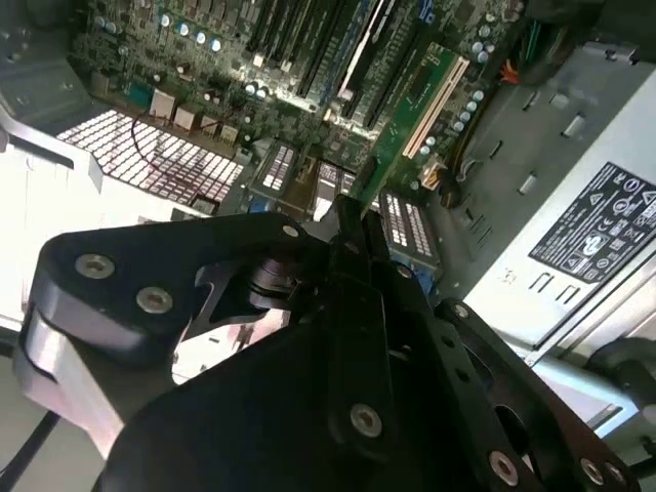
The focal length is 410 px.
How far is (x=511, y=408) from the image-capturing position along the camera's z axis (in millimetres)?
99

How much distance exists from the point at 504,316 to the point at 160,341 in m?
0.238

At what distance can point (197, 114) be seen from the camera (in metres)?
0.327

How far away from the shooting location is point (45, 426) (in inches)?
50.85

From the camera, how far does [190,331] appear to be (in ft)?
0.309

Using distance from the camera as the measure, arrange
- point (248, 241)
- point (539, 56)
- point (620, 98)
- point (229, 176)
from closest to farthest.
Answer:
point (248, 241)
point (620, 98)
point (539, 56)
point (229, 176)

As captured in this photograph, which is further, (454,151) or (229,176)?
(454,151)

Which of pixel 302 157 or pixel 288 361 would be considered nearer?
pixel 288 361

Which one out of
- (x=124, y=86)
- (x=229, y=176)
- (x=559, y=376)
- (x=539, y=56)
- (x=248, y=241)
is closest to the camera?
(x=248, y=241)

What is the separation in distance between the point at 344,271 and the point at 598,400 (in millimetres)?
545

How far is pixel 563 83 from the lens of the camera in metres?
0.244

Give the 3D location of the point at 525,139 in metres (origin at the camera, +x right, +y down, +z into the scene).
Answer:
(0.129, -0.067, 0.261)

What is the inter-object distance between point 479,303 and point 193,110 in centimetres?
26.2

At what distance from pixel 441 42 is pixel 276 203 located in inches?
7.10

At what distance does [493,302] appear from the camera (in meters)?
0.254

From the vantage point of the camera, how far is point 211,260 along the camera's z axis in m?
0.092

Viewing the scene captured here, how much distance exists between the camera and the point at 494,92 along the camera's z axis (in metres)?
0.323

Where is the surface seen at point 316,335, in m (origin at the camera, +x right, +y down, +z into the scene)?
(-0.002, 0.020, 0.089)

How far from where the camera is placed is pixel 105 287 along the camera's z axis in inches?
2.82

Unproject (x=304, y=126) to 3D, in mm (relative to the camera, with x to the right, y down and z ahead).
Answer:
(-19, -101, 351)

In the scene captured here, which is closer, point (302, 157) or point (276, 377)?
point (276, 377)

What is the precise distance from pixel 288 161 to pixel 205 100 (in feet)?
0.297

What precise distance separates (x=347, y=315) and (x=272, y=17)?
0.956ft
